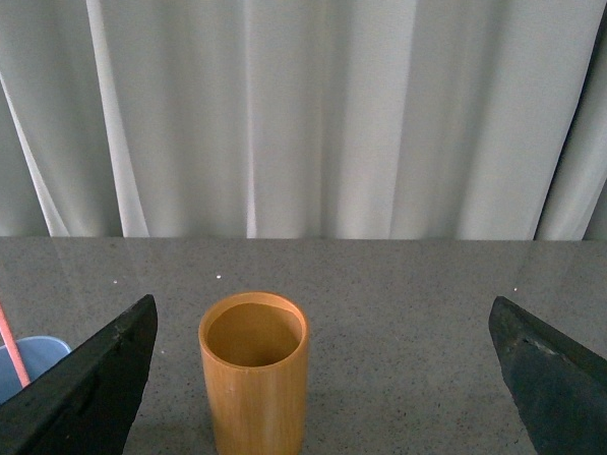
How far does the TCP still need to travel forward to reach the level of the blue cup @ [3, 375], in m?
0.136m
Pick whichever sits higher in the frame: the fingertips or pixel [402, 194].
pixel [402, 194]
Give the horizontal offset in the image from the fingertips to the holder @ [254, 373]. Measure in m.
0.026m to the left
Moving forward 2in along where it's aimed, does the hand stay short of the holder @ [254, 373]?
yes
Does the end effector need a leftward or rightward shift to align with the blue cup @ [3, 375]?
left
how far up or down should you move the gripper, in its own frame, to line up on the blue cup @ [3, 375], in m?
0.200m down
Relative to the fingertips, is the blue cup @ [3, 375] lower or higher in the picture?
lower
